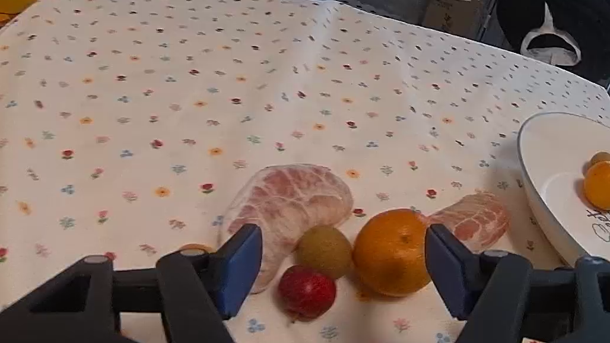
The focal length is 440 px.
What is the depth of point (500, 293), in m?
0.080
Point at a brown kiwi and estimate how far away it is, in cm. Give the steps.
Pixel: (325, 253)
Opposite edges: (300, 238), (351, 261)
Size in pixels = sqrt((351 - 300)^2 + (261 - 238)^2) = 56 px
Real size ≈ 2.6 cm
Distance = focal length * real size / size in pixels = 440 * 2.6 / 56 = 20.4 cm
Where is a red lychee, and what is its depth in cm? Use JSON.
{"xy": [307, 291], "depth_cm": 17.6}
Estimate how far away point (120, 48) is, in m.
0.321
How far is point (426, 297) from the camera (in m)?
0.210
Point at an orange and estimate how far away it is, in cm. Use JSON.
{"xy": [392, 261], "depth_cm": 18.9}
